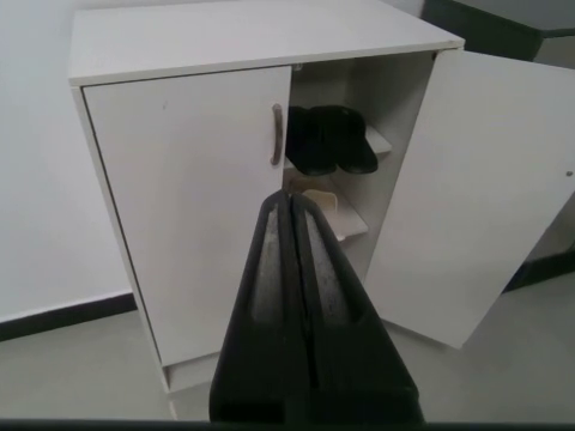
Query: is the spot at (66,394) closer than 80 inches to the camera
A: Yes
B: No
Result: A
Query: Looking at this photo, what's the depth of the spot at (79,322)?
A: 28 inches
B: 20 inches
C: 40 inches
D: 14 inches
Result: C
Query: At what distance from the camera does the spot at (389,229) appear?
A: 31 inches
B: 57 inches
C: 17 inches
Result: A
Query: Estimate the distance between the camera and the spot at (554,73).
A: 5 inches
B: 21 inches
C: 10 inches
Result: B
